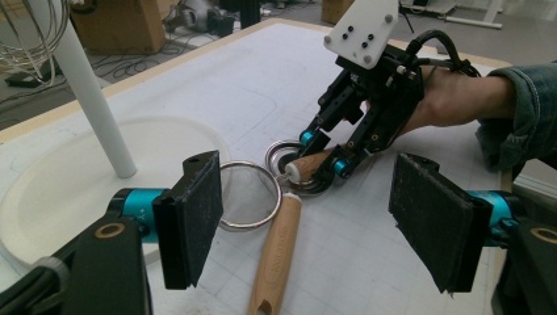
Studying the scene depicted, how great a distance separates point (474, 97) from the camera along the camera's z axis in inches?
10.39

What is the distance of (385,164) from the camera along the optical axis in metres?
0.31

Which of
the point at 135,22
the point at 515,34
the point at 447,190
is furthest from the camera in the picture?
the point at 515,34

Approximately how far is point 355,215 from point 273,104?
0.696ft

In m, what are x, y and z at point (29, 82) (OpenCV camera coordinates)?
(-1.554, -0.465, 1.766)

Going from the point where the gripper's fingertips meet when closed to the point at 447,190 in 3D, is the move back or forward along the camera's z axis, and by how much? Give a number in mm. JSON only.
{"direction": "back", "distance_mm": 39}

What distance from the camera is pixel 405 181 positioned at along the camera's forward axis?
0.307 ft

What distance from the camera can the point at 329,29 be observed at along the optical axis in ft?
2.30

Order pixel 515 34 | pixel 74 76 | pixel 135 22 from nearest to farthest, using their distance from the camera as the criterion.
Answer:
pixel 74 76 → pixel 135 22 → pixel 515 34

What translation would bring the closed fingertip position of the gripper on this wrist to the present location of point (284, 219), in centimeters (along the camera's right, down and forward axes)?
(-0.5, 4.5, 11.9)

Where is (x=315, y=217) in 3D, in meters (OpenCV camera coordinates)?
(0.035, 0.056, 0.259)

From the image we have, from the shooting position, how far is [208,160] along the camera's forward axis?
9.2 centimetres

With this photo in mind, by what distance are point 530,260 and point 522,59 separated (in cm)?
286.8

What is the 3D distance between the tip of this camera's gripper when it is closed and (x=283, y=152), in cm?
19.2

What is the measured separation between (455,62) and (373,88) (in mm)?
79

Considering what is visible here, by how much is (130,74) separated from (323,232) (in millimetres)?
2050

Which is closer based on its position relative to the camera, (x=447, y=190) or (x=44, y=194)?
(x=447, y=190)

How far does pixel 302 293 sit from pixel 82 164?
0.828 ft

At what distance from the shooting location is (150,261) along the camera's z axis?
220mm

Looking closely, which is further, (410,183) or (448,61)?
(448,61)

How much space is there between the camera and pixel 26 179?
0.897ft

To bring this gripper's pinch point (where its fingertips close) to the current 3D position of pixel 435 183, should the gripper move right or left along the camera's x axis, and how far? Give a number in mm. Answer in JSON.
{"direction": "right", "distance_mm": 33}

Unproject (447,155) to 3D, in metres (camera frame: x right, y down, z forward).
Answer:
(0.197, -0.001, 0.329)

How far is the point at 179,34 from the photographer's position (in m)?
2.40

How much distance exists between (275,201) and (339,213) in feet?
0.20

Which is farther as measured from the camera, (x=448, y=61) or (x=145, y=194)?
(x=448, y=61)

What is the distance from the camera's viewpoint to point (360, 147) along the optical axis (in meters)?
0.26
